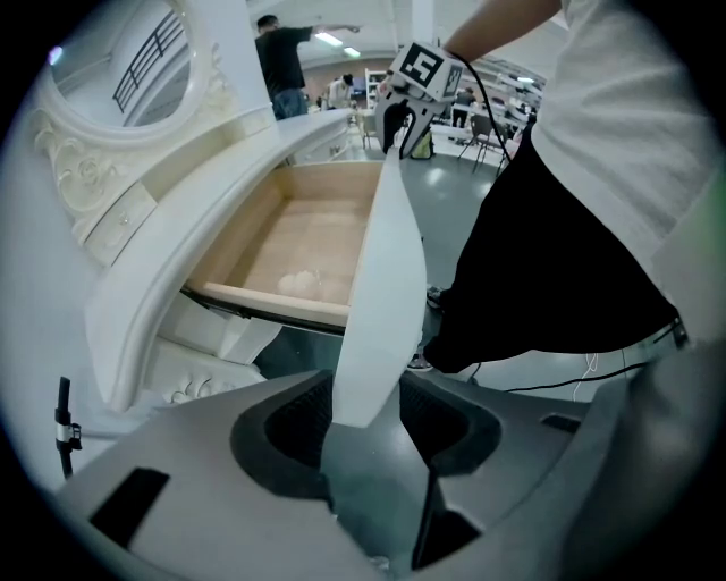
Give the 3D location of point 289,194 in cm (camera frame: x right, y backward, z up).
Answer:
(-18.4, -36.9, 22.5)

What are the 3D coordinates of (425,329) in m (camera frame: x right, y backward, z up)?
(0.315, -0.850, -0.224)

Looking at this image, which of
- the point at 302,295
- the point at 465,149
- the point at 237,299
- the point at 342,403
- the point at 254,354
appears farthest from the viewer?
the point at 465,149

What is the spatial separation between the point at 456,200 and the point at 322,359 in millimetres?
1631

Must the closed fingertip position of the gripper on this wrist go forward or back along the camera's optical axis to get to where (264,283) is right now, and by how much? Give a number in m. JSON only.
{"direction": "forward", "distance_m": 0.146}

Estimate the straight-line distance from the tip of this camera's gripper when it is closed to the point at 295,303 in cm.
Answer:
8.9

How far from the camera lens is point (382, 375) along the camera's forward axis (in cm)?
9.3

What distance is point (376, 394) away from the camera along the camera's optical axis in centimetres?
8.9

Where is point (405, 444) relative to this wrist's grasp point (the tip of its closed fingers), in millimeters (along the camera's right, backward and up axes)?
(166, -469, -633)

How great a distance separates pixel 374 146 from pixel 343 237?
101.90 inches

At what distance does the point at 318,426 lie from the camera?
0.233ft

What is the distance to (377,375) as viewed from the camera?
93mm

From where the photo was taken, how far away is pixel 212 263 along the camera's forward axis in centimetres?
22.2

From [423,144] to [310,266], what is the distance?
2.25 metres

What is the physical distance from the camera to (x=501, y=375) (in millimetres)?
686

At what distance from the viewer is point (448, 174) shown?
1.59 m

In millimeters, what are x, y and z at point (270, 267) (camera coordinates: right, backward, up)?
(-163, -272, 34)

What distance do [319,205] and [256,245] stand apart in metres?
0.16

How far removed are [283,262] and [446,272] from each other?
0.95 metres

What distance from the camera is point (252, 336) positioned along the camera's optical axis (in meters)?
0.26

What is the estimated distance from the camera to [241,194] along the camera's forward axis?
18.1cm

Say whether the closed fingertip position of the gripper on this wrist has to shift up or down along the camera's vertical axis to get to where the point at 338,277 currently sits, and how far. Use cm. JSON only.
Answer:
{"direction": "up", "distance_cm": 6.7}

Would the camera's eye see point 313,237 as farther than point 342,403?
Yes

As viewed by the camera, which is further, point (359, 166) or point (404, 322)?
point (359, 166)

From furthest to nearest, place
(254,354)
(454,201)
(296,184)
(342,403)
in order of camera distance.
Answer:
(454,201) > (296,184) > (254,354) > (342,403)

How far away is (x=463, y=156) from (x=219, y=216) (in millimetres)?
2854

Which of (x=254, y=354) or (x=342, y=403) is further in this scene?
(x=254, y=354)
